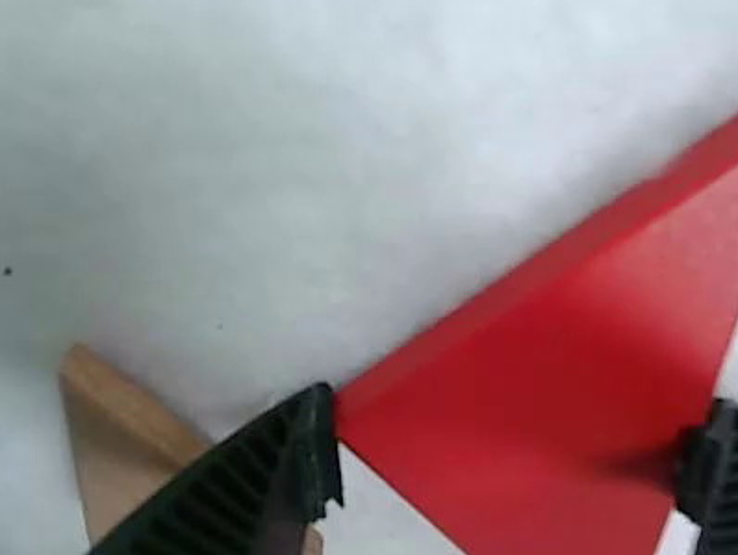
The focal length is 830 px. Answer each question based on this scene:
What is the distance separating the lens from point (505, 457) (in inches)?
4.44

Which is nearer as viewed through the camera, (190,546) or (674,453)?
(190,546)

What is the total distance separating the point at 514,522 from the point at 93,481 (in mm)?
62

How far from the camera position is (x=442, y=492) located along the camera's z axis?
11.6 cm

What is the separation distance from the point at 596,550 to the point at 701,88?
0.225ft

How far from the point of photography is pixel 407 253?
10.4cm

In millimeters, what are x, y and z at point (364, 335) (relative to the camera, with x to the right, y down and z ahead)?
(-1, 8, 110)

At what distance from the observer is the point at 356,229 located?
0.10 metres

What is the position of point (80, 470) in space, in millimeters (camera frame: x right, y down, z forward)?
(-42, 28, 123)

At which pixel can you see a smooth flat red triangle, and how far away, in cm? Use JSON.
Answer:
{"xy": [607, 322], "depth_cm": 10.0}

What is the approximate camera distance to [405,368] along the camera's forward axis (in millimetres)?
107

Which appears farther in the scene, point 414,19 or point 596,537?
point 596,537

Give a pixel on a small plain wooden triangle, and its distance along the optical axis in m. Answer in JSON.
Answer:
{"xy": [127, 451], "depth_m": 0.117}

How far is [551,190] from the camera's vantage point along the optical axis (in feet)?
0.32

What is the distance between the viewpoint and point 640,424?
109mm

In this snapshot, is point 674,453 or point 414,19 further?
point 674,453

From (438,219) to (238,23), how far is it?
0.03 metres

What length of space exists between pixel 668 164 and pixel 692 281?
1.4 centimetres

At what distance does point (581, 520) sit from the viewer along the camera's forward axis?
11.9 centimetres
